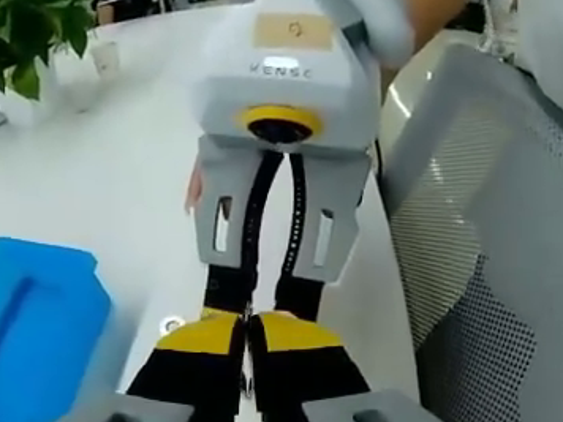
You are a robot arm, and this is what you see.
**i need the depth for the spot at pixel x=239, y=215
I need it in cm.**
Approximately 16.0 centimetres.

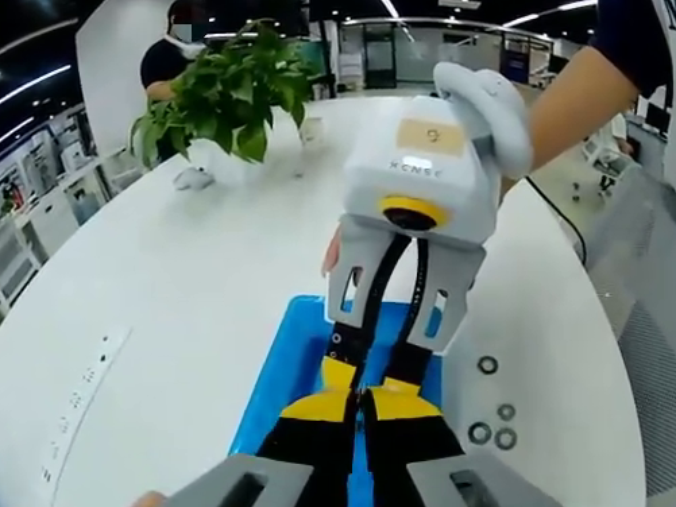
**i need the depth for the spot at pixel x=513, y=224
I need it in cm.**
Approximately 37.2 centimetres.

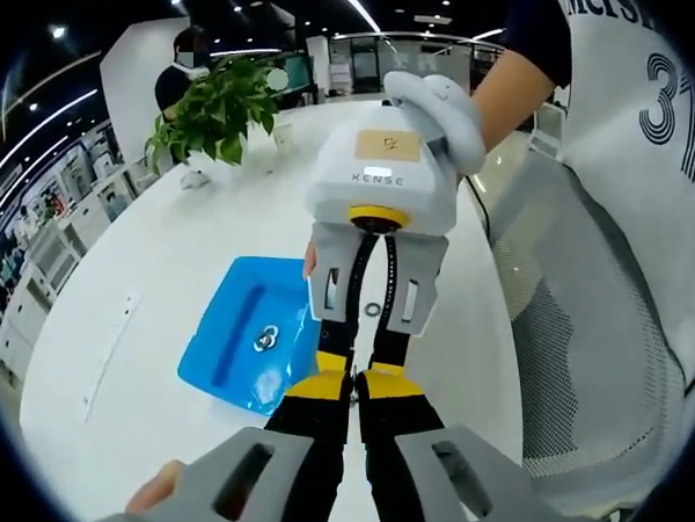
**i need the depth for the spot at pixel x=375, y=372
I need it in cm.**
Approximately 11.0 centimetres.

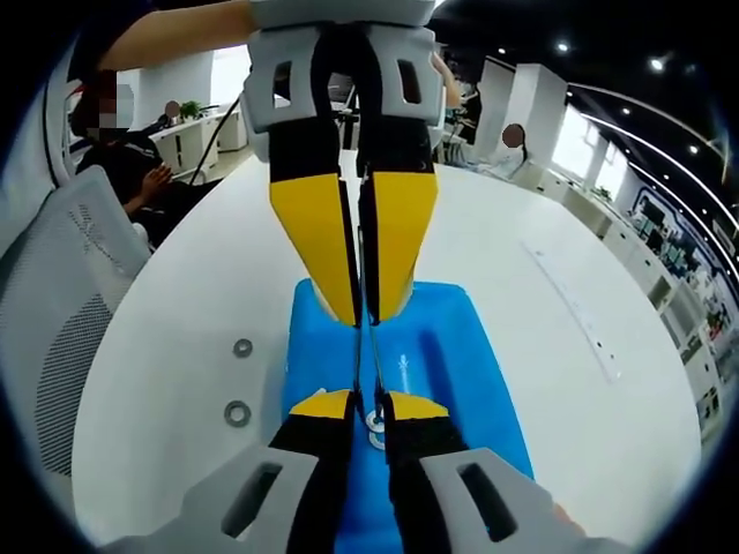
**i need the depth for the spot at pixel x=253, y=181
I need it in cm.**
Approximately 40.7 centimetres.

